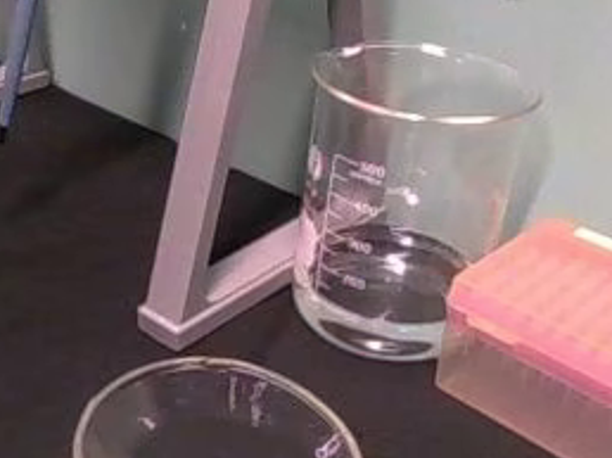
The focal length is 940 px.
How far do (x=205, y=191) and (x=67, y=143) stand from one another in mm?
222

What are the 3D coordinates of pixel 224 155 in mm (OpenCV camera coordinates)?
(-34, -30, 383)

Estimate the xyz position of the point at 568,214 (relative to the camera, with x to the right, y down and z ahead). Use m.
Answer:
(0.118, -0.007, 0.451)

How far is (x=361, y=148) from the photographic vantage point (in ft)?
1.23

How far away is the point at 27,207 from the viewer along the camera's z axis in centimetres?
49.8

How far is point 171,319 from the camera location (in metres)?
0.41

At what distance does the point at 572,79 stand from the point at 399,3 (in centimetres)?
9.2

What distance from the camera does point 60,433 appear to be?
35.1cm

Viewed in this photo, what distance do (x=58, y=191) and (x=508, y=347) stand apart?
269 mm

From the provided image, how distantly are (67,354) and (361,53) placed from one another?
0.19 meters

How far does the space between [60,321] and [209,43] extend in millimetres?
142

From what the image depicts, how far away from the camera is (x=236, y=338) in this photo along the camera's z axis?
0.42m

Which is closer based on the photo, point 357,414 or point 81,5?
point 357,414

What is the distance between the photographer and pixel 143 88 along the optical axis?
0.60 metres

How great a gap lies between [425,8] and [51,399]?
9.98 inches

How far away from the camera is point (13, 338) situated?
0.40 m

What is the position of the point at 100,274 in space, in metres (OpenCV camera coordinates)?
(-0.101, 0.022, 0.451)

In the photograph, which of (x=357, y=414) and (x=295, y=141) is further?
(x=295, y=141)

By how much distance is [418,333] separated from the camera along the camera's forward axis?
412 millimetres

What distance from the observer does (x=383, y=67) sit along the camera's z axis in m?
0.44
